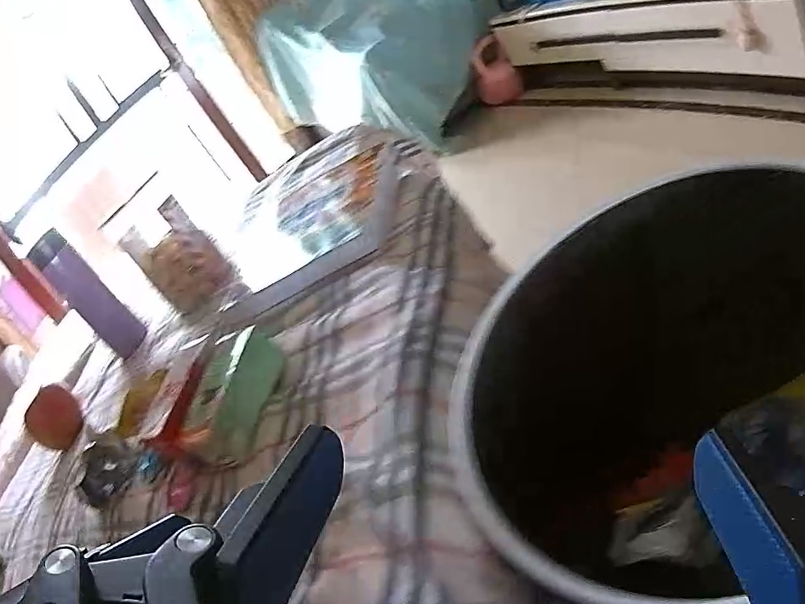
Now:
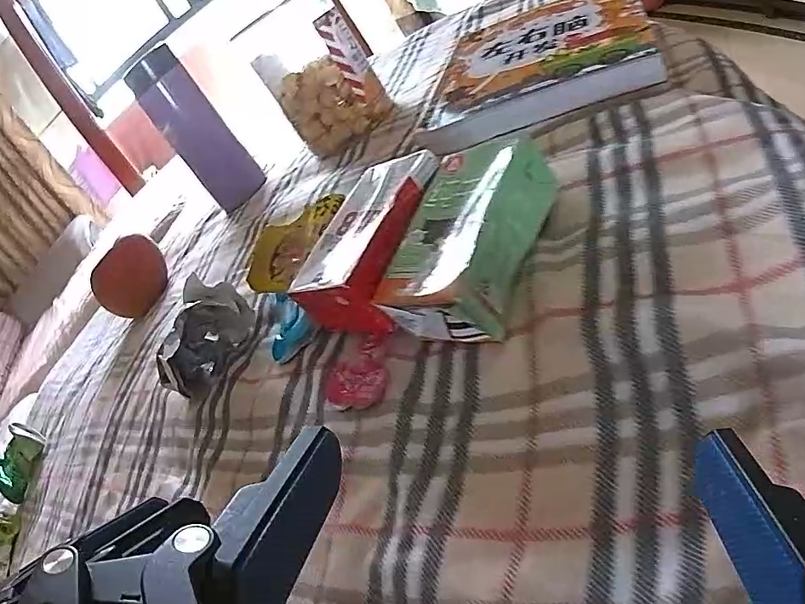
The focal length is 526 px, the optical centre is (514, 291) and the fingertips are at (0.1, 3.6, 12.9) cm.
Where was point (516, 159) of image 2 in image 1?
[249, 344]
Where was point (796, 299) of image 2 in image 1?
[369, 434]
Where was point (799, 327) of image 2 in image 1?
[365, 453]
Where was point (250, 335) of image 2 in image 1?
[133, 464]
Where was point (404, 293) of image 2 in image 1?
[190, 439]
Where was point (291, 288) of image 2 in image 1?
[139, 436]
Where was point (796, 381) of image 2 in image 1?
[355, 489]
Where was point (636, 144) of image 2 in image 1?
[335, 315]
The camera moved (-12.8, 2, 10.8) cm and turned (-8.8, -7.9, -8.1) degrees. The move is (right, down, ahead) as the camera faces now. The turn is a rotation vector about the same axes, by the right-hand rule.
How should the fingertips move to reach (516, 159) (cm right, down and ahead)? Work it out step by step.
Same point in image 1: (249, 344)
Lens distortion: too large to triangulate
Depth by eye ≈ 21.7 cm
Right of the camera ≈ 0.1 cm
Down from the camera ≈ -5.6 cm
From the fingertips = (right, down, depth) - fingertips = (0.1, -5.6, 21.7) - (0.1, 3.6, 12.9) = (0.0, -9.2, 8.8) cm
If I closed now, would that point be between the fingertips? no
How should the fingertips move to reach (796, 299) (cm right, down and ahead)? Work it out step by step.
Same point in image 1: (369, 434)
Lens distortion: too large to triangulate
Depth by eye ≈ 14.3 cm
Right of the camera ≈ 8.6 cm
Down from the camera ≈ 0.3 cm
From the fingertips = (right, down, depth) - fingertips = (8.6, 0.3, 14.3) - (0.1, 3.6, 12.9) = (8.5, -3.3, 1.4) cm
If I closed now, would that point be between the fingertips? no
